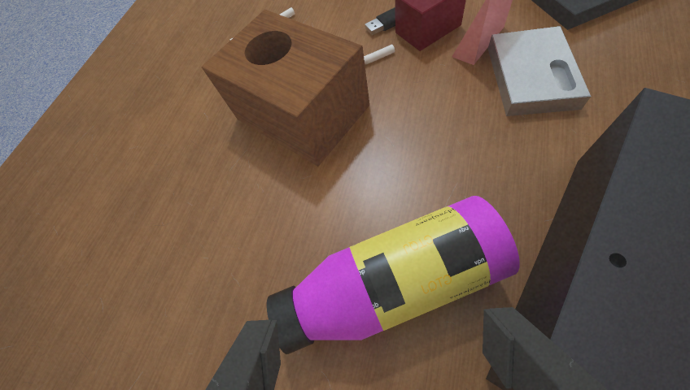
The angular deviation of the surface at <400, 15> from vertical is 0 degrees.
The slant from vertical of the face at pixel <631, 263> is 89 degrees.
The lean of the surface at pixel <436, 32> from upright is 0 degrees.
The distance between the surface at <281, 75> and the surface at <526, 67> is 0.17 m.
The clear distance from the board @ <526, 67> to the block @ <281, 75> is 0.09 m.
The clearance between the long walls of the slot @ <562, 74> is 0.01 m.
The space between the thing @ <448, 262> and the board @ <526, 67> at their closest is 0.08 m.
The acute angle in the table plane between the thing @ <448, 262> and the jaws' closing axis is 18 degrees.
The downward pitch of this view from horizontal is 62 degrees.
